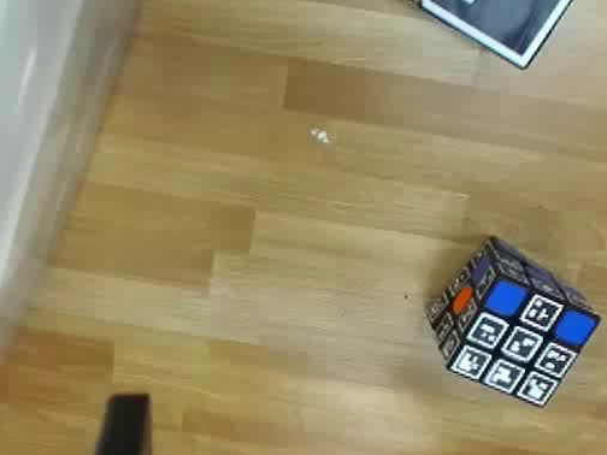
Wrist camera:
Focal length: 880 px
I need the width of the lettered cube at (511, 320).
3.0 inches.

